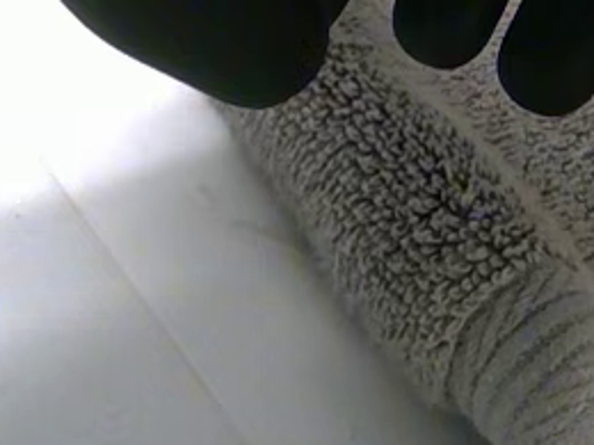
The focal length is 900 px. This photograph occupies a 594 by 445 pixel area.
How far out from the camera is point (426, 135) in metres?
0.157

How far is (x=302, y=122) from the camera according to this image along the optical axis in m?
0.161

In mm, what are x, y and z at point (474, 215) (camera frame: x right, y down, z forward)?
(30, -1, 150)

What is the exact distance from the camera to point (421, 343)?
0.484 feet

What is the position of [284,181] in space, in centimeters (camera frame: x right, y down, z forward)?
(-0.2, -0.8, 16.6)

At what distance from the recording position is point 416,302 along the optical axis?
0.148 metres

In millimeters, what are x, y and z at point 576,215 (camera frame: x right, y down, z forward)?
(60, -1, 186)

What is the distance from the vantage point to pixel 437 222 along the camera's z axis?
0.493 ft

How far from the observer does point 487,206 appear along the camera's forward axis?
150mm

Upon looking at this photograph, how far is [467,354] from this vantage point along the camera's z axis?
0.145 meters

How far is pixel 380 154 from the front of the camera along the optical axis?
156 mm

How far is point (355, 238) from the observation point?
0.155m
